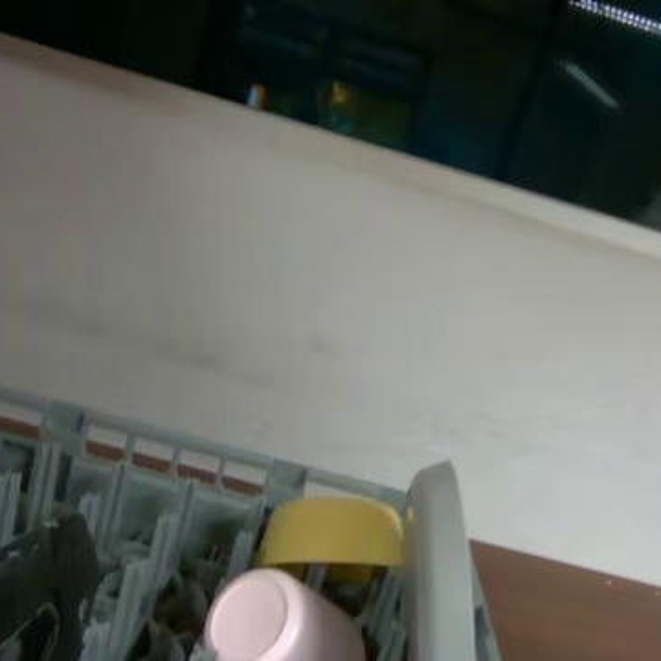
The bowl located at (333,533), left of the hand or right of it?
Left.
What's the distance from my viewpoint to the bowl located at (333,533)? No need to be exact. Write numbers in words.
Forty-two centimetres.
